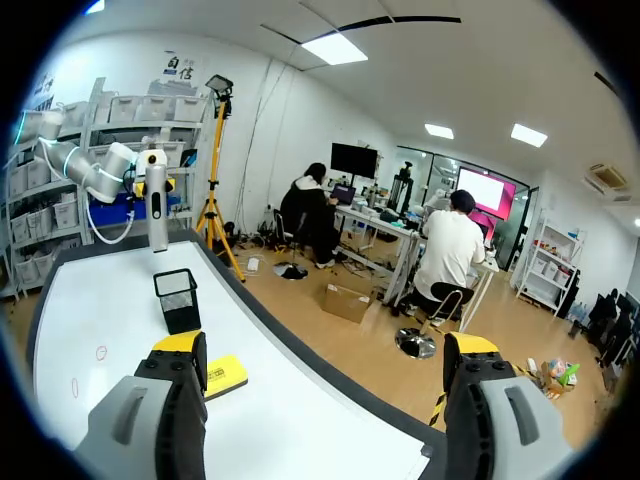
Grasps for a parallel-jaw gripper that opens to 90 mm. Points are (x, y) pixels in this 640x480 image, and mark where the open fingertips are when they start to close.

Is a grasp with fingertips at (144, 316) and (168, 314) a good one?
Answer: No

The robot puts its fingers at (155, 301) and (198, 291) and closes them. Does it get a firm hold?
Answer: Yes

